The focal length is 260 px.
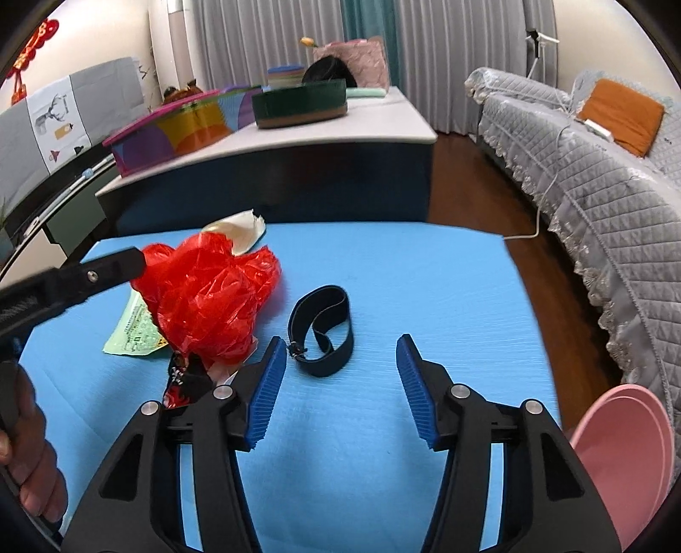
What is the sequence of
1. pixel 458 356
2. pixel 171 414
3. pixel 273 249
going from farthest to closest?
1. pixel 273 249
2. pixel 458 356
3. pixel 171 414

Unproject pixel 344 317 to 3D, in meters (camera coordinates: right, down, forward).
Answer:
(0.003, 0.029, 0.196)

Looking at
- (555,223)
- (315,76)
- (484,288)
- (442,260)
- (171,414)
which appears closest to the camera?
(171,414)

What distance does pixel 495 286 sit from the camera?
210 mm

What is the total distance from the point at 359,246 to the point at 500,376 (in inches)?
7.07

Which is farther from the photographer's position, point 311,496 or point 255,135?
point 255,135

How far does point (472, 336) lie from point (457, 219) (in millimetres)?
801

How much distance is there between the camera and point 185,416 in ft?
0.218

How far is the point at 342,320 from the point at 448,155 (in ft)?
5.068

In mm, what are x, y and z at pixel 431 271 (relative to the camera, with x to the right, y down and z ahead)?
(84, -7, 231)

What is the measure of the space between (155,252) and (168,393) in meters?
0.096

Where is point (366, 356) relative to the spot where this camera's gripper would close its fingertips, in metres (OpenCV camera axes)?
(0.017, 0.018, 0.049)

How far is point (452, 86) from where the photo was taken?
4.716ft

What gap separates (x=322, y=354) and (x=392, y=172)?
0.192 metres

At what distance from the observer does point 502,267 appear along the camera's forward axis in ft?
0.741

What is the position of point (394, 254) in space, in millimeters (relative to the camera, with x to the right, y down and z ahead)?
(53, -25, 251)

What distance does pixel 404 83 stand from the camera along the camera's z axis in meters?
1.499

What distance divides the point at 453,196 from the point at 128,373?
44.76 inches

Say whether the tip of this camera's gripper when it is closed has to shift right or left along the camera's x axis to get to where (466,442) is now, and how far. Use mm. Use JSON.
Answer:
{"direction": "right", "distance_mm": 32}

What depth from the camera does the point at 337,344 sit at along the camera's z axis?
186mm

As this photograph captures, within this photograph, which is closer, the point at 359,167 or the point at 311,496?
the point at 311,496

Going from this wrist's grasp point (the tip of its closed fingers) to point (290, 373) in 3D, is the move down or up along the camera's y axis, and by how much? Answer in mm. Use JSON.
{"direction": "down", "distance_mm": 30}

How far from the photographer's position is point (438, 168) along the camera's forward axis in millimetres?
1203

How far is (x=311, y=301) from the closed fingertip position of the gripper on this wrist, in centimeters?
7.0

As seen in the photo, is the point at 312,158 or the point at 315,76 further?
the point at 315,76

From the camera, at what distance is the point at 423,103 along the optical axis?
1602mm

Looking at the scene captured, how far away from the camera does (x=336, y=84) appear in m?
0.288
